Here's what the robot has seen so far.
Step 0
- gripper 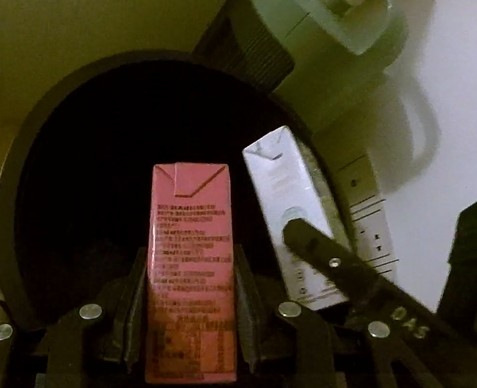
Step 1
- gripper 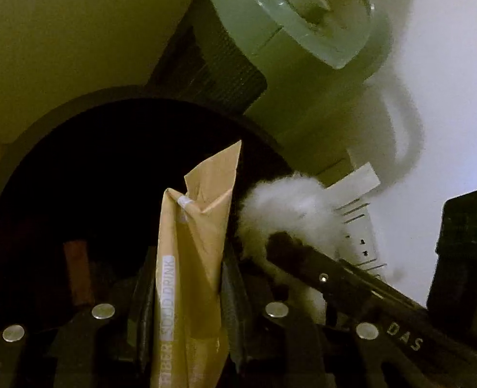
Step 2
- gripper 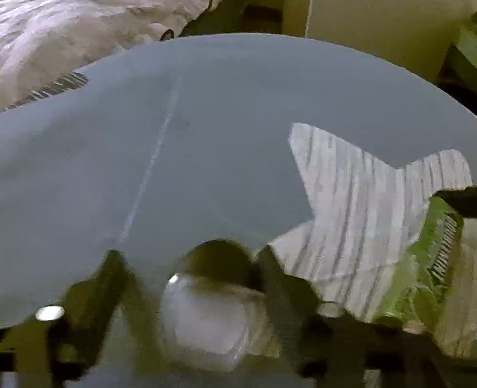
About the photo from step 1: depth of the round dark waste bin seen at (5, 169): 4.8 inches.
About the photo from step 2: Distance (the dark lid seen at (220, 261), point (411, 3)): 27.6 inches.
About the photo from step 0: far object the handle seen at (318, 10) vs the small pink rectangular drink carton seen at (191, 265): The handle.
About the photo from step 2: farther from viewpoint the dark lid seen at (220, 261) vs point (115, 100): Point (115, 100).
